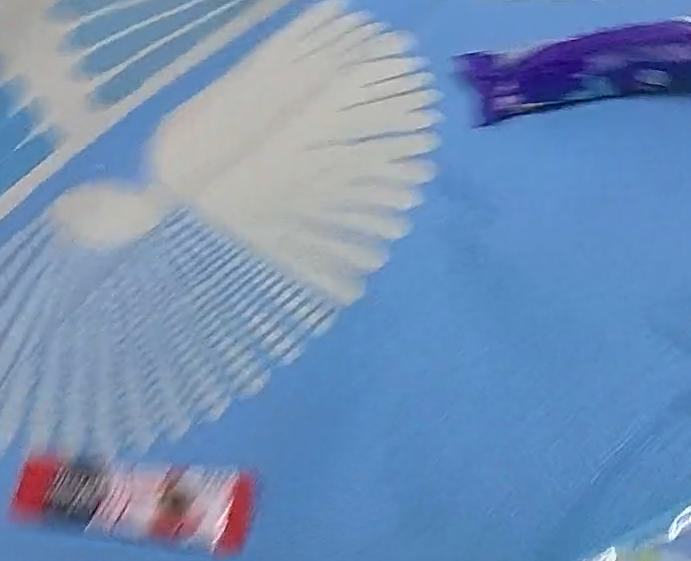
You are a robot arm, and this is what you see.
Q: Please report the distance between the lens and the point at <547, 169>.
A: 10.2 inches
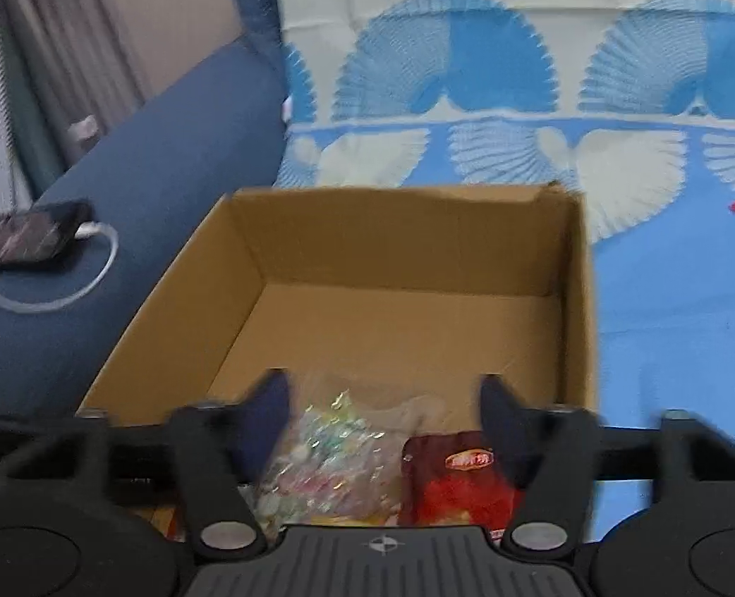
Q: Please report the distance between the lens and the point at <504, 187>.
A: 14.0 inches
